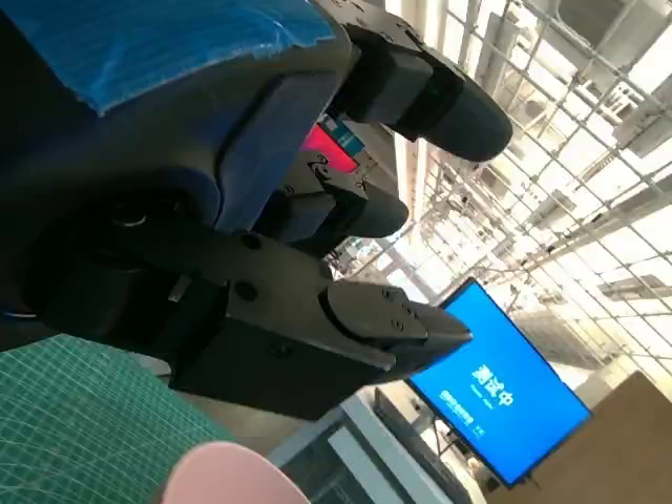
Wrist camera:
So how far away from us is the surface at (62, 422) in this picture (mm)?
Approx. 315 millimetres
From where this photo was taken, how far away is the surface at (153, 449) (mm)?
Approx. 380 millimetres
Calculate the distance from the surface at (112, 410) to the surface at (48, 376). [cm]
Approx. 6.4 centimetres
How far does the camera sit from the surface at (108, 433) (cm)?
Approx. 34.8 centimetres
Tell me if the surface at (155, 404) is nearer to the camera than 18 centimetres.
No
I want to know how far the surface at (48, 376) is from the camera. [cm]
Approx. 33.5 centimetres
